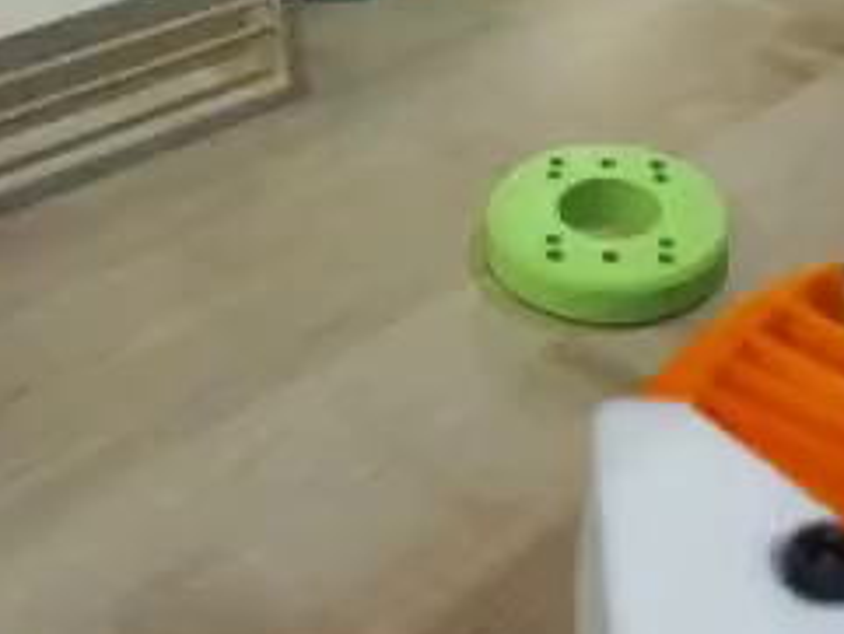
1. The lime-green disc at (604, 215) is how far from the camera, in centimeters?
47.8 cm
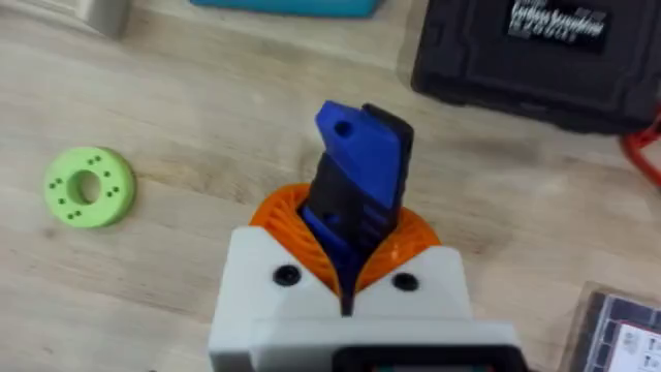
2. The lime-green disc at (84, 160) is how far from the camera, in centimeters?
40.5 cm
